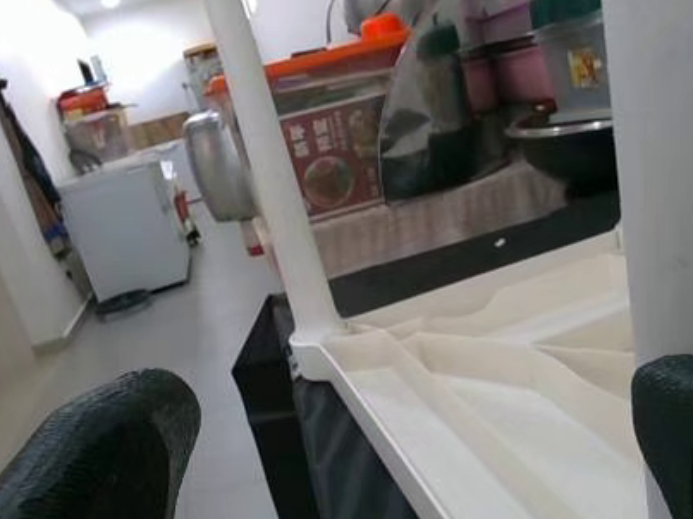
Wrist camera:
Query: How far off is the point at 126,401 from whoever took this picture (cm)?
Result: 8.4 cm
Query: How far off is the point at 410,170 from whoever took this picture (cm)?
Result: 124.6 cm
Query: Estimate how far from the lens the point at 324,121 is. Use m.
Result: 1.239 m
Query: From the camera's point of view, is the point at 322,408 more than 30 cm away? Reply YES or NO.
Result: YES
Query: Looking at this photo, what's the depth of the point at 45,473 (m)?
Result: 0.069 m
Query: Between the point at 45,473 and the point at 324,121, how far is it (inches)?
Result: 47.2 in
